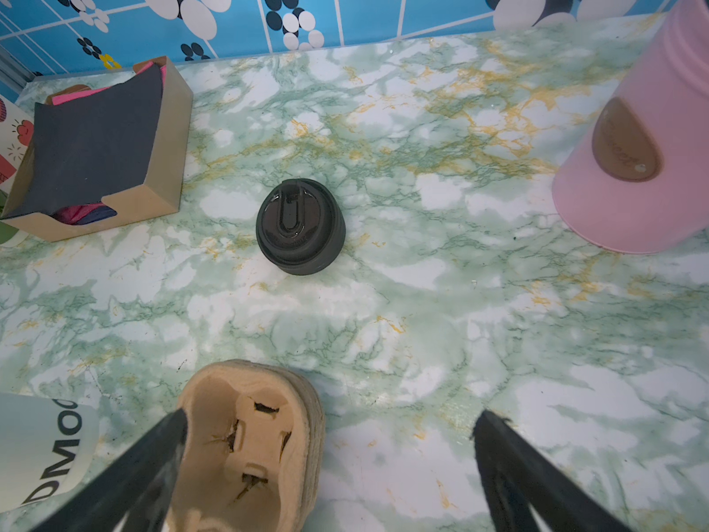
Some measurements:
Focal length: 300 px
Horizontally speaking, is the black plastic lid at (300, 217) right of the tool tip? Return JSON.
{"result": false}
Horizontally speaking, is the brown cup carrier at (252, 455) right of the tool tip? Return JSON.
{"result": false}
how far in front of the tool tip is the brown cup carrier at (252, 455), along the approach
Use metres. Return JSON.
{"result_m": 0.078}
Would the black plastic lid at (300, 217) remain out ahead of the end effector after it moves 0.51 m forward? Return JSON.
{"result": false}
